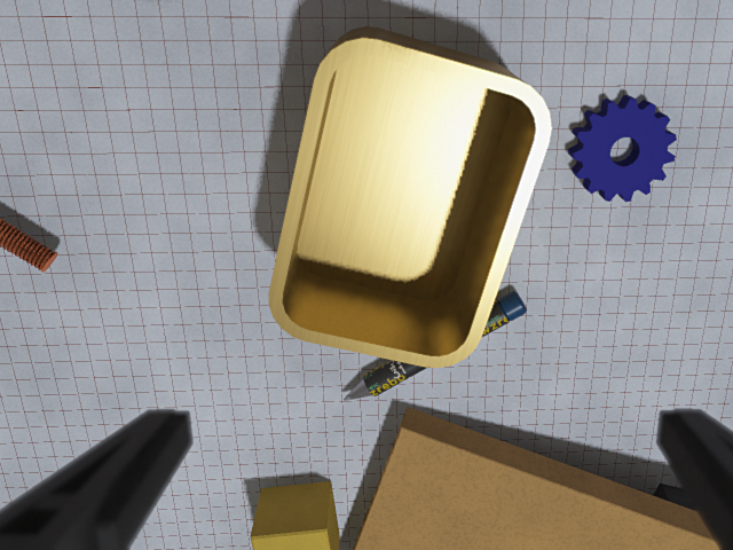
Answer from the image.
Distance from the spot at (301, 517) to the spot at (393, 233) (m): 0.139
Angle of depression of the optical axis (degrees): 67
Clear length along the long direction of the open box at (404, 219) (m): 0.098
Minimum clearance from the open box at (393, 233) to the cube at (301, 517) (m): 0.102
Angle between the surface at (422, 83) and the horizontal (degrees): 0
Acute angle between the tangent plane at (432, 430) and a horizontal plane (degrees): 90
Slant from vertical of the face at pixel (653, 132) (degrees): 90
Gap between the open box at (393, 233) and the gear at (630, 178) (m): 0.023
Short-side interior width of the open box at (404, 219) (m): 0.068
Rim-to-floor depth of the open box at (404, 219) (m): 0.049
